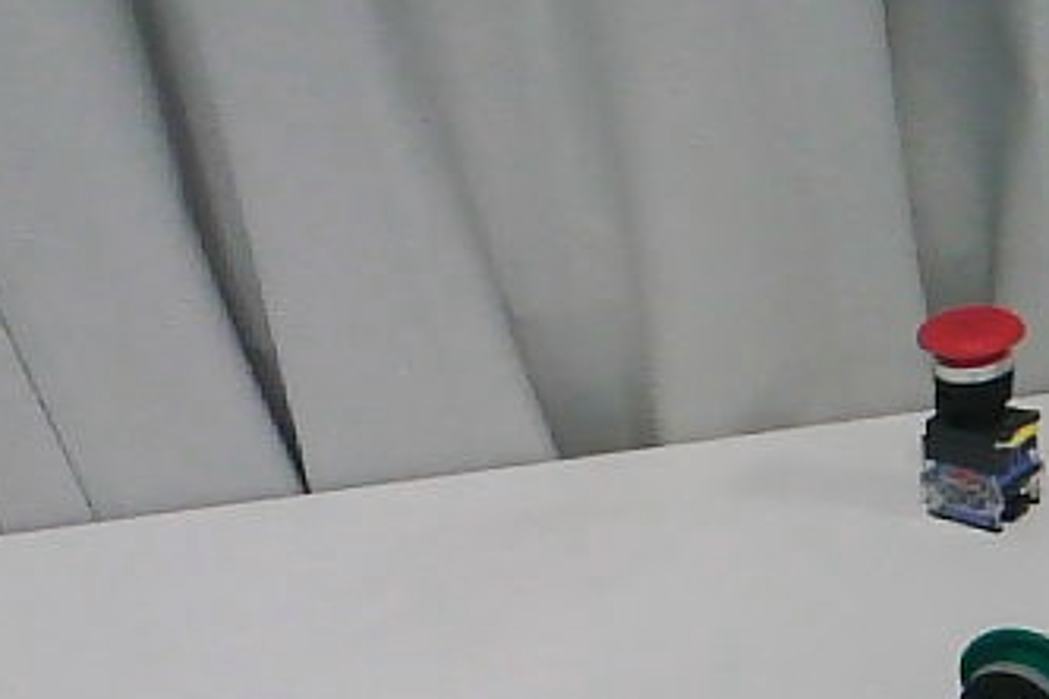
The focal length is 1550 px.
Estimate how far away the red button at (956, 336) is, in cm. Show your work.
Physical size ≈ 3.7 cm
Edge pixels: (918, 336), (1022, 336)
Apparent size = 1022 - 918 = 104 px
Distance from the camera = focal length * physical size / apparent size = 1550 * 3.7 / 104 = 55.1 cm
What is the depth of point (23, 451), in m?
0.697
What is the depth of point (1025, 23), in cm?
58.8
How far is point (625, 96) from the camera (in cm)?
61.5
